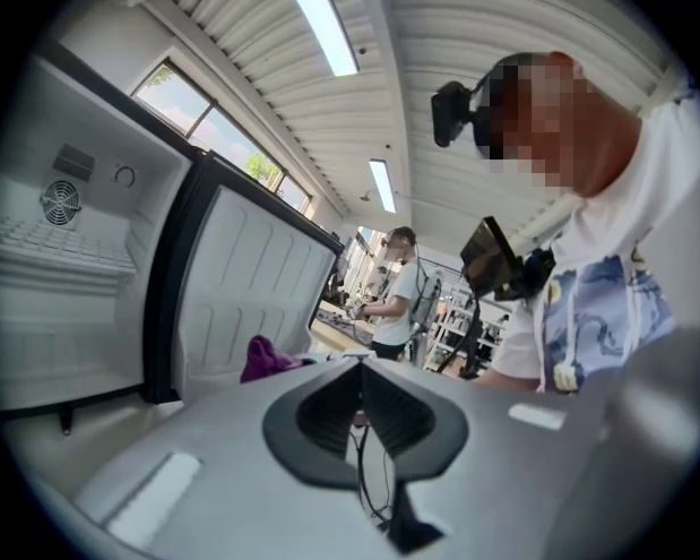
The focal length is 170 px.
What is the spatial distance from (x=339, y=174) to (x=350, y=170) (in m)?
0.30

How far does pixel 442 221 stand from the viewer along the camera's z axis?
277.8 centimetres

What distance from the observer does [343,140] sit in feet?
6.21

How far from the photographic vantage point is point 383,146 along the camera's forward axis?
1.75 metres

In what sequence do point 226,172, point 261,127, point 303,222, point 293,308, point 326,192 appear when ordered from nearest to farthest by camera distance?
point 226,172
point 303,222
point 293,308
point 261,127
point 326,192

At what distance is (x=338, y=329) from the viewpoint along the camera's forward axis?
3.946 feet

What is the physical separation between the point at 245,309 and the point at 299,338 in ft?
0.67

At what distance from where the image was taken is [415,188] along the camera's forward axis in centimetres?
227.8

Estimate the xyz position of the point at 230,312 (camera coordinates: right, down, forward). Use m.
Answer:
(-0.210, 0.058, 0.264)

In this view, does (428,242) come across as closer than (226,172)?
No

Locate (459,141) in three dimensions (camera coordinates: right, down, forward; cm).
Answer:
(106.9, -135.7, 121.0)

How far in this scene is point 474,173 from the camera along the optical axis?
1488 mm

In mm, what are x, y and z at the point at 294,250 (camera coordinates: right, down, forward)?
(-118, -62, 351)

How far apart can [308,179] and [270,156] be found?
79.5 cm

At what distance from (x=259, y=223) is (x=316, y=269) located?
0.19 metres

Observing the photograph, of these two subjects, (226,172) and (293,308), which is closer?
(226,172)

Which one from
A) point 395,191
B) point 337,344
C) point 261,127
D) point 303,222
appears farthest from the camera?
point 395,191

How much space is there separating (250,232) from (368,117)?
2.04 m

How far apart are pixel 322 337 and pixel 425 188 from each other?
240.5 cm

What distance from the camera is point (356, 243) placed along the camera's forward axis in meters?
3.90

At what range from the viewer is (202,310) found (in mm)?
215

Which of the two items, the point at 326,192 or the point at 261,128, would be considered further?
the point at 326,192

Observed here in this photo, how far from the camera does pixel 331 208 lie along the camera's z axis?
3684 millimetres
